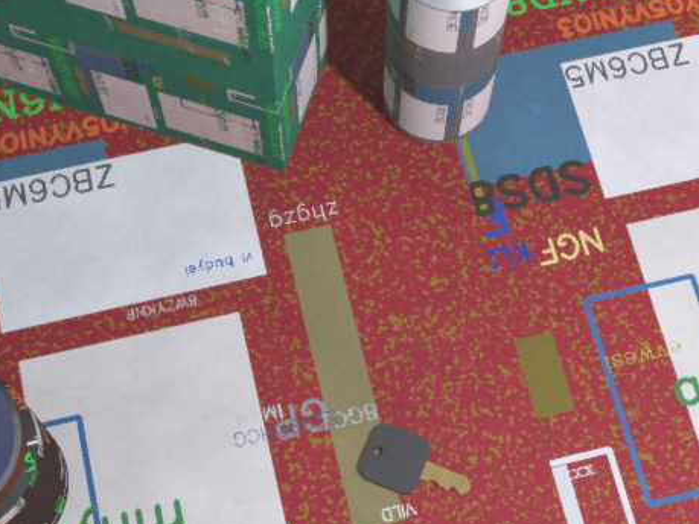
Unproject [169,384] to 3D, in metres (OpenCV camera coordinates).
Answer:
(-0.083, 0.056, 0.662)

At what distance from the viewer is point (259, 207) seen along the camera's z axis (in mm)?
693

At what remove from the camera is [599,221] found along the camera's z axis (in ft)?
2.265

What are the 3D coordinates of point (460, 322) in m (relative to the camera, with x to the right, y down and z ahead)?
(0.052, 0.028, 0.672)

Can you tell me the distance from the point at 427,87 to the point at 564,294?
0.119m

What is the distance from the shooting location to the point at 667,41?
0.726 meters

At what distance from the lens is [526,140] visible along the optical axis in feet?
2.316

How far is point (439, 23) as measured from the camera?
0.594 m

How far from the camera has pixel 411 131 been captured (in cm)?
69.6

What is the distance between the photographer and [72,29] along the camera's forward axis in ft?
2.063

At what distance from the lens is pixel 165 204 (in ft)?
2.276
